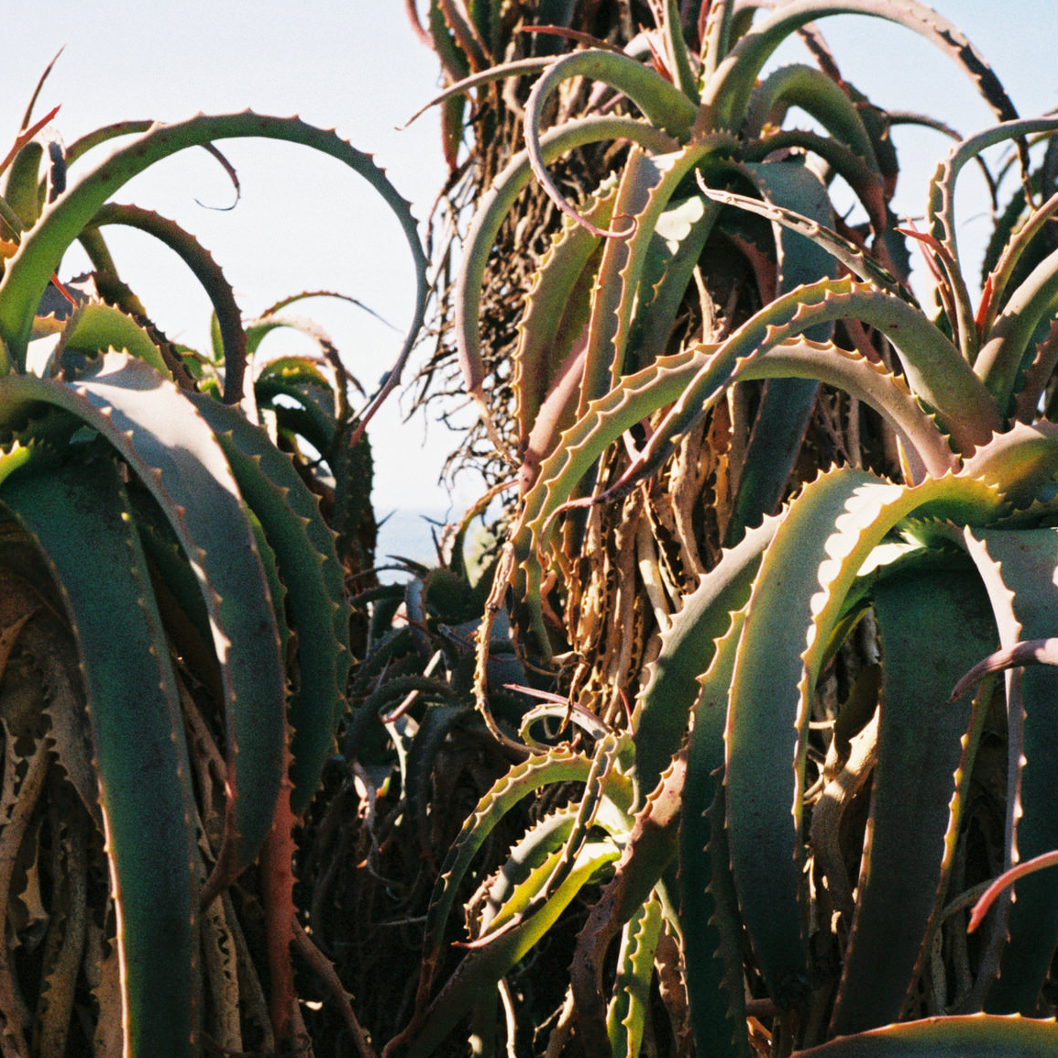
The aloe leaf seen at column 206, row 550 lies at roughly 1181 millimetres from the camera.
